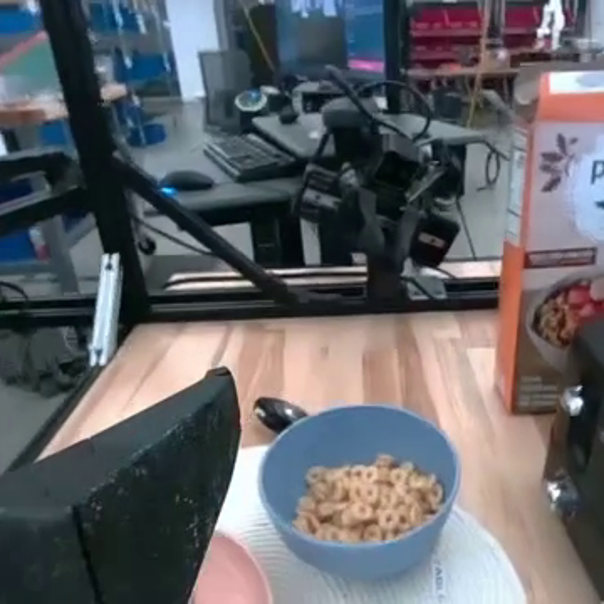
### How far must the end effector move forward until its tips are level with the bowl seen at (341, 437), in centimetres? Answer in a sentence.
In the pointing direction, the distance still to close between the jaws and the bowl seen at (341, 437) is 30.0 cm.

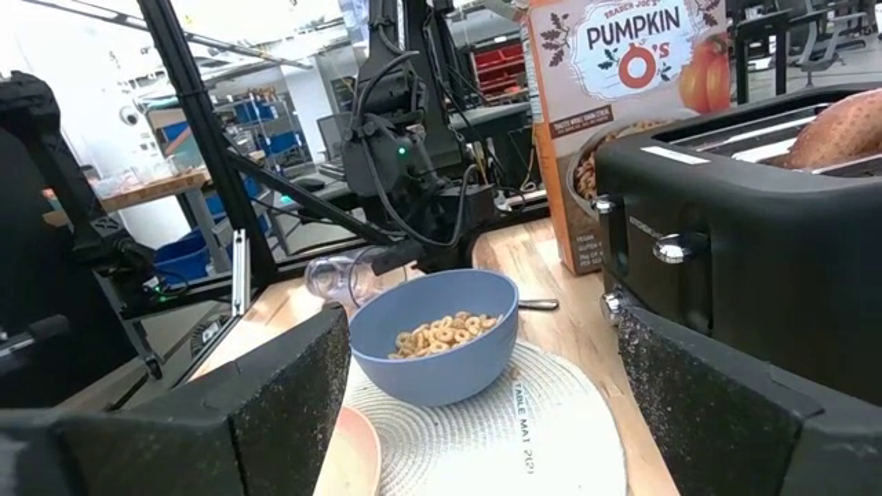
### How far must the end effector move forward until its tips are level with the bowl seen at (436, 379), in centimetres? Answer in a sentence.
In the pointing direction, the distance still to close between the jaws and the bowl seen at (436, 379) is 17.0 cm.

